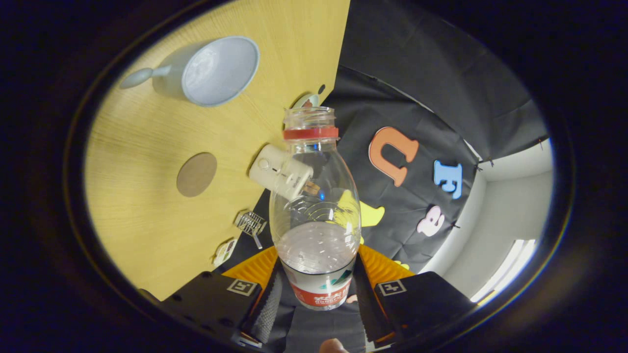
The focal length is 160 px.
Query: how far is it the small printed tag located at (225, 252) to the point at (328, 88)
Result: About 106.6 cm
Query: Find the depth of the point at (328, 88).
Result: About 70.0 cm
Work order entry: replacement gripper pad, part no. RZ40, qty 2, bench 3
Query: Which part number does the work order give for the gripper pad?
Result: The part number is RZ40.
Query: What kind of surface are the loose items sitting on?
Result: They're on a light, yellowish wood-grain tabletop.
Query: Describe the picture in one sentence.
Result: A wide-angle view shows a gripper holding a clear bottle with a red ring at its neck, beside a wooden table and a black cloth with colourful letters on it.
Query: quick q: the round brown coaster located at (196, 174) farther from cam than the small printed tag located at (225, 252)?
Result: Nope
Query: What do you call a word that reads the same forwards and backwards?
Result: A palindrome
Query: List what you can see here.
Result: A clear plastic bottle held in a gripper, a pale blue-grey cup-like item with a handle, a brown disc, a whitish block-like item, a small wire item and some colourful letters.
